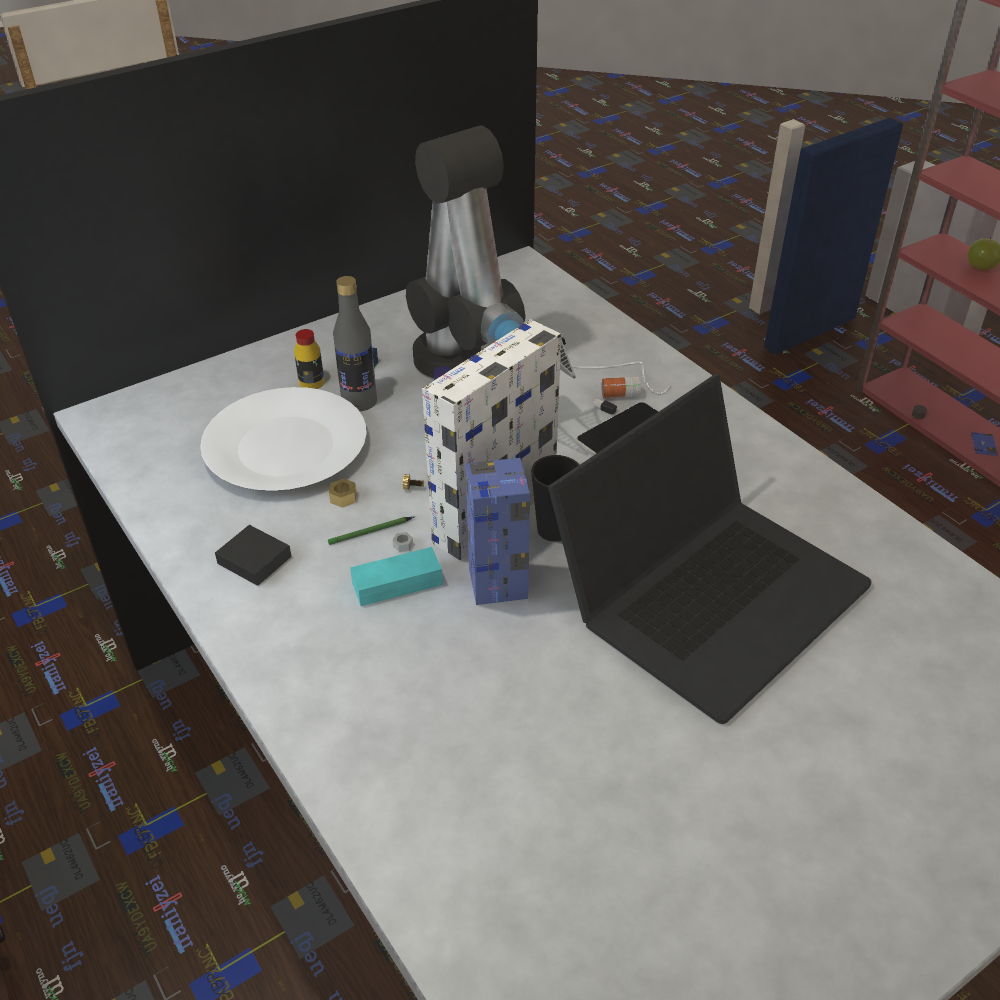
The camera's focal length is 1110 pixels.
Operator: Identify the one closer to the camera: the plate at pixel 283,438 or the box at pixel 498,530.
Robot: the box
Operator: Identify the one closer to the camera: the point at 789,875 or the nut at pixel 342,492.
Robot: the point at 789,875
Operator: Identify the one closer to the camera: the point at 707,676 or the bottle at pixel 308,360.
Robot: the point at 707,676
